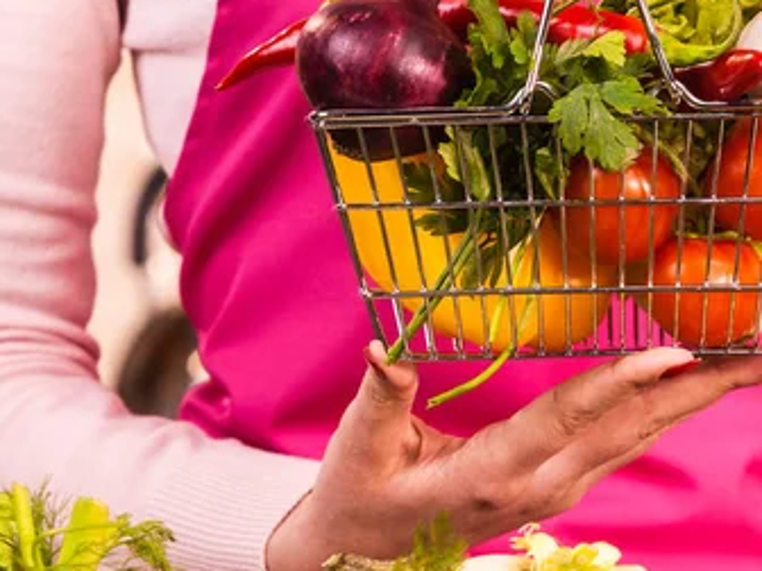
Question: Can u tell how long the yellow bell pepper at column 432, row 254 is
Report lengths in centimetres.
Answer: Around 10.0 cm.

